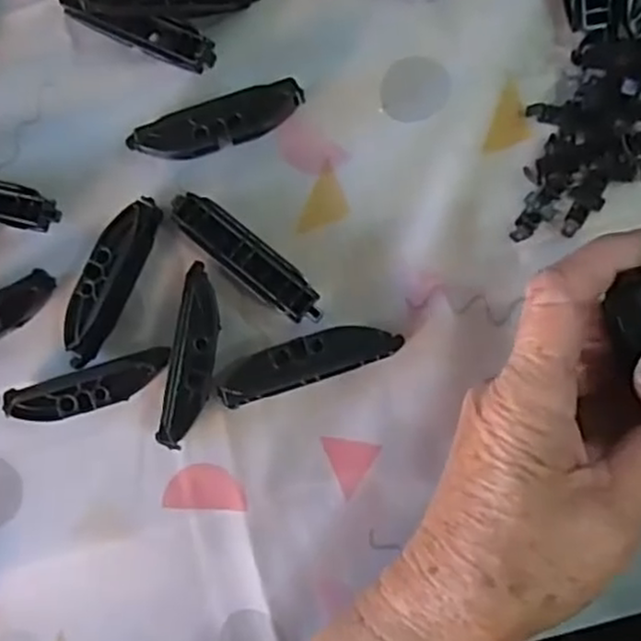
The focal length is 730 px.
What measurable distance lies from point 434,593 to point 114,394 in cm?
16.2

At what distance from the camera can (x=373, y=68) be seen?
331mm

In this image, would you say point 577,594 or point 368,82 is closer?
point 577,594

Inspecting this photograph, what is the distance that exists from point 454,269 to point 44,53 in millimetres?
223

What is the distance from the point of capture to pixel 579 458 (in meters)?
0.248

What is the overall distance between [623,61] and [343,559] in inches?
9.52

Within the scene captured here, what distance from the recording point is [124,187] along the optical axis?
1.085 feet

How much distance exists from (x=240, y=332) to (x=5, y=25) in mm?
193

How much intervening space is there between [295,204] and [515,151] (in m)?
0.099

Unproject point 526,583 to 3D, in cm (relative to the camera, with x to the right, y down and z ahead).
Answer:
(6.2, 8.0, 23.1)

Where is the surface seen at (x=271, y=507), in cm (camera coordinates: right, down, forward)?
(-2.2, 8.3, 32.6)

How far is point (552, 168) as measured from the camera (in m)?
0.319

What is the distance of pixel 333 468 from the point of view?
12.79 inches

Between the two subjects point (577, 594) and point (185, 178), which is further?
point (185, 178)

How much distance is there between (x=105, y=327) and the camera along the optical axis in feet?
1.091

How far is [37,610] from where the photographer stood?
337mm

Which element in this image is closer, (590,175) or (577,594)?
(577,594)

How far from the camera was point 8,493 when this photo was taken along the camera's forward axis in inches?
13.31

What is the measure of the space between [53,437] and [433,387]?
17.6 centimetres

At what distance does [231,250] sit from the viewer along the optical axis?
31.7 cm

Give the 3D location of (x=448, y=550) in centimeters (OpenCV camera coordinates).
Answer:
(4.1, 7.4, 24.2)
